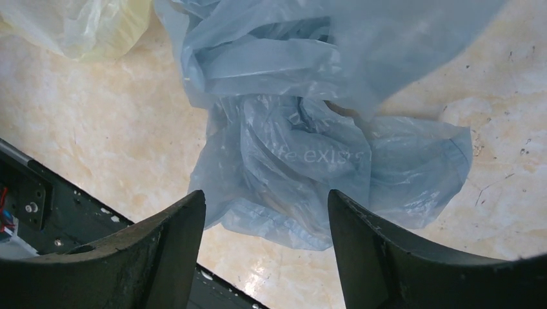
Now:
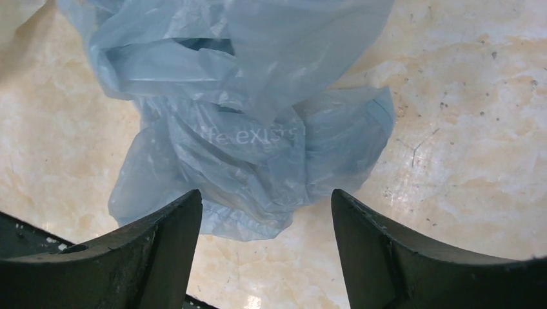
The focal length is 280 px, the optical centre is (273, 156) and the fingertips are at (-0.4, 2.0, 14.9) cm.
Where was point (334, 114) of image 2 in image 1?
[403, 144]
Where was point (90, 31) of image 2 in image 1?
[182, 38]
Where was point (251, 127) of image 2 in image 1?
[320, 147]
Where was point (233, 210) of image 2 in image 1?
[287, 218]
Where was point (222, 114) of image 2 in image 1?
[294, 133]
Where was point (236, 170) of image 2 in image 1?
[298, 185]
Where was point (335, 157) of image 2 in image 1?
[403, 191]
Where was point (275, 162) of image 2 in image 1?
[336, 181]
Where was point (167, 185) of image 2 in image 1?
[231, 190]
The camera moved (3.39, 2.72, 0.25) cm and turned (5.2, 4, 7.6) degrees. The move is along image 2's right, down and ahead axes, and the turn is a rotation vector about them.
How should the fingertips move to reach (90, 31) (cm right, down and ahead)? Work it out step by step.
Match in image 1: (182, 38)
Lens distortion: small
With the camera's turn undone = (182, 38) rotated by (-5.2, -4, -7.6) degrees = (150, 78)
Shift in x = 150 - 90 = 60 px
Pixels from centre = 150 - 273 = -123 px
Depth = (focal length * move right - pixels from centre * move ahead) / shift = (280 * 3.39 - (-123) * 0.25) / 60 = (949.2 - (-30.75)) / 60 = 979.95 / 60 = 16.3 cm
Right of the camera: about -10.8 cm
Down from the camera: about -7.4 cm
From the fingertips = (right, down, depth) - fingertips = (-10.8, -7.4, 16.3) - (-0.4, 2.0, 14.9) = (-10.4, -9.4, 1.4) cm
Between the fingers? no
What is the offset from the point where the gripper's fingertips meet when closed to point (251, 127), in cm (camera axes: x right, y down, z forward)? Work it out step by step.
Match in image 1: (320, 147)
Lens distortion: small
With the camera's turn undone = (320, 147) rotated by (-5.2, -4, -7.6) degrees = (300, 168)
Shift in x = 300 - 251 = 49 px
Pixels from centre = 300 - 273 = 27 px
Depth = (focal length * move right - pixels from centre * move ahead) / shift = (280 * 3.39 - 27 * 0.25) / 49 = (949.2 - 6.75) / 49 = 942.45 / 49 = 19.2 cm
Right of the camera = (x - centre x) * depth / focal length = (251 - 273) * 19.2 / 280 = -1.5 cm
Down from the camera = (y - centre y) * depth / focal length = (127 - 156) * 19.2 / 280 = -2.0 cm
From the fingertips = (right, down, depth) - fingertips = (-1.5, -2.0, 19.2) - (-0.4, 2.0, 14.9) = (-1.1, -4.0, 4.3) cm
Between the fingers? no
